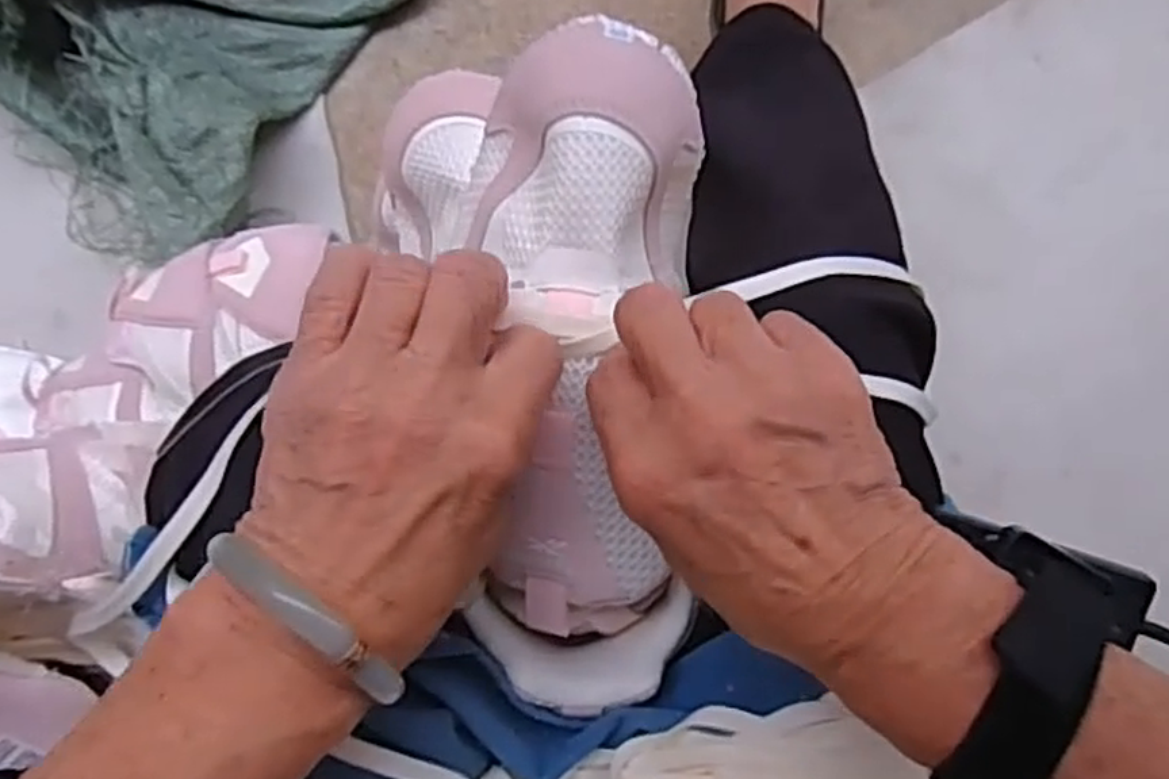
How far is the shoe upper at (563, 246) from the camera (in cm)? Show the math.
Edge pixels: (593, 17), (571, 713)
Actual size ≈ 24.7 cm
Size in pixels = sqrt((593 - 571)^2 + (713 - 17)^2) = 696 px
Focal length ≈ 930 px
Depth = focal length * actual size / size in pixels = 930 * 24.7 / 696 = 33.0 cm
